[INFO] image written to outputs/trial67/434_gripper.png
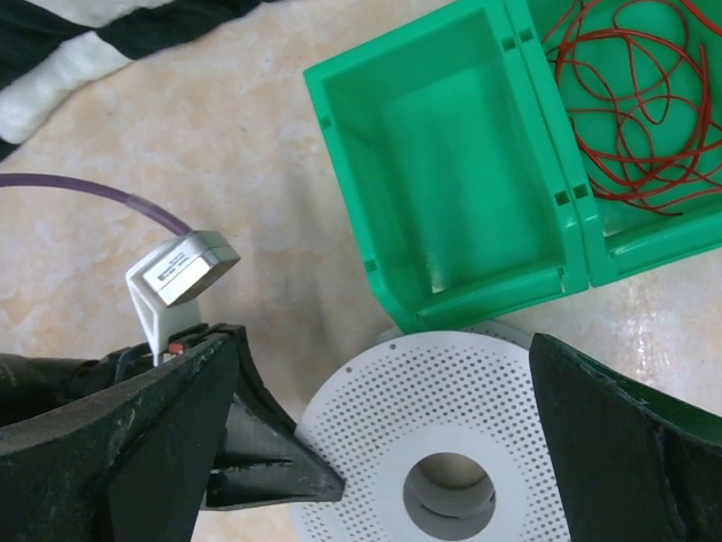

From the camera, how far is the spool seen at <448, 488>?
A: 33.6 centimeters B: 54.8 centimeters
A
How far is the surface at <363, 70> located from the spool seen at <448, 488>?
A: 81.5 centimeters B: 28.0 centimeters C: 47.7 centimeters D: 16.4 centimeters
B
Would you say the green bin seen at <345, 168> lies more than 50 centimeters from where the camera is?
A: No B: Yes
A
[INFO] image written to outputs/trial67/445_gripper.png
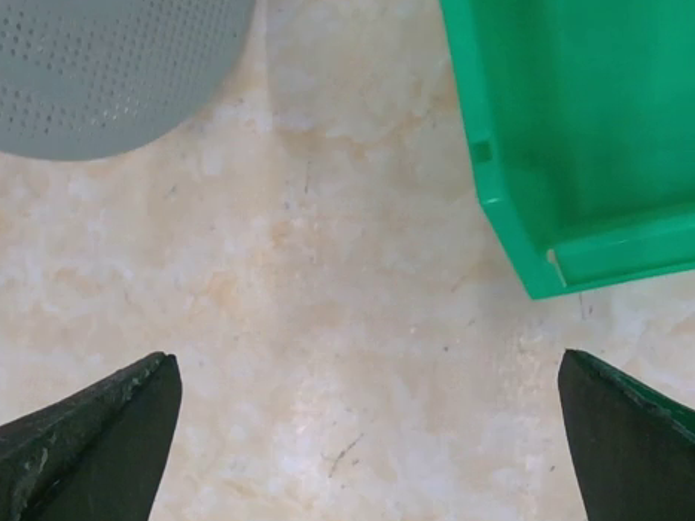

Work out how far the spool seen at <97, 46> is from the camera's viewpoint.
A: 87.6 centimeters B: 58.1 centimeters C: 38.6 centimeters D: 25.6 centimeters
D
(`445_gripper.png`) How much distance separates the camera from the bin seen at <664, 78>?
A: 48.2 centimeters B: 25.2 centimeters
B
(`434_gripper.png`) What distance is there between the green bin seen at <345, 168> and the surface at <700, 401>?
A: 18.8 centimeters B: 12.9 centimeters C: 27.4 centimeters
C
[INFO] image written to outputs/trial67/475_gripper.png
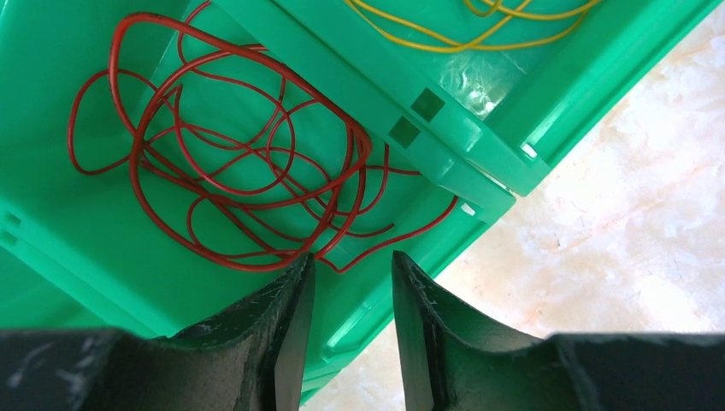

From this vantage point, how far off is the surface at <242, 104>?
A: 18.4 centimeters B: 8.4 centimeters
A
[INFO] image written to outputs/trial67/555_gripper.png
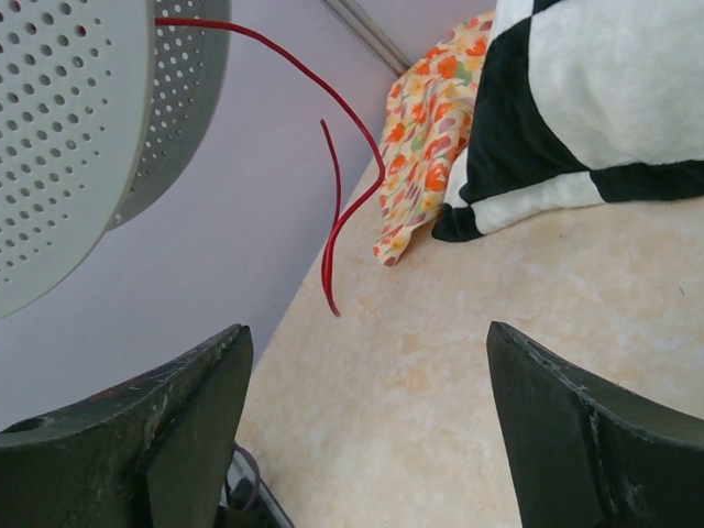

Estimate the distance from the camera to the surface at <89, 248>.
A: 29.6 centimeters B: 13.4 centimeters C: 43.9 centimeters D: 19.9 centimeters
B
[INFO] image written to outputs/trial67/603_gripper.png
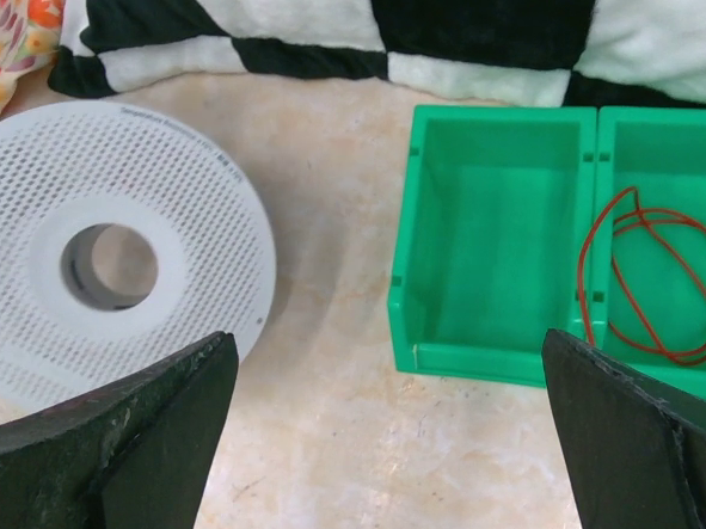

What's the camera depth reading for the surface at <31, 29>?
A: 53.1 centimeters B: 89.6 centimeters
A
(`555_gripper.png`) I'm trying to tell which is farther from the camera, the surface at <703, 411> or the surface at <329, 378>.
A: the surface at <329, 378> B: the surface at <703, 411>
A
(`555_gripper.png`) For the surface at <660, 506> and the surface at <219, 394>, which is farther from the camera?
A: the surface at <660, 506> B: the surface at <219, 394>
B
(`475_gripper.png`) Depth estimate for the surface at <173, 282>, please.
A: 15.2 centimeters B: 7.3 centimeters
A
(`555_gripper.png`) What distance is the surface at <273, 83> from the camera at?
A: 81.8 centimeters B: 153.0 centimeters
A
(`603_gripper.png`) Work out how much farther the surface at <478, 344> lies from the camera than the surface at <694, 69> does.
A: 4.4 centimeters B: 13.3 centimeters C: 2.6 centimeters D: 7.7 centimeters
D
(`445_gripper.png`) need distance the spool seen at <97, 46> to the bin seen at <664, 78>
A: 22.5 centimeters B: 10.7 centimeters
A
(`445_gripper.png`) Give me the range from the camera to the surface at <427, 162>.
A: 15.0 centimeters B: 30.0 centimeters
B
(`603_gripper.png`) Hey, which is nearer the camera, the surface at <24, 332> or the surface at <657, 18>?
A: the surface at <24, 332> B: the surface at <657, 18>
B
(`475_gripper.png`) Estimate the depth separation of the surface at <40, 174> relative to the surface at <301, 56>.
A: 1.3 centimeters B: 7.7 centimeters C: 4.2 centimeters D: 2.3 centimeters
C
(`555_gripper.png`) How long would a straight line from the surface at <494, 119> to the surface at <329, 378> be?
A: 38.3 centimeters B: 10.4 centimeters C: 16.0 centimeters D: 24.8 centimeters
A
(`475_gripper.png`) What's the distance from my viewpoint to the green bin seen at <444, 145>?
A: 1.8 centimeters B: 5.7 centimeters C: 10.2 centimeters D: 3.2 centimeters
C
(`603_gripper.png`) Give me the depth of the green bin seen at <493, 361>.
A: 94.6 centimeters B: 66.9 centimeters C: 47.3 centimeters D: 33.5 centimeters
D
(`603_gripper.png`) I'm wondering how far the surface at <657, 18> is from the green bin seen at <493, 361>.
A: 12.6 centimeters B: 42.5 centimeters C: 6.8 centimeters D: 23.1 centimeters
D
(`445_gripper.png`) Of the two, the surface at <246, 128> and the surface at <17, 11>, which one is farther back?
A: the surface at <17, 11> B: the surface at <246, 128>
B
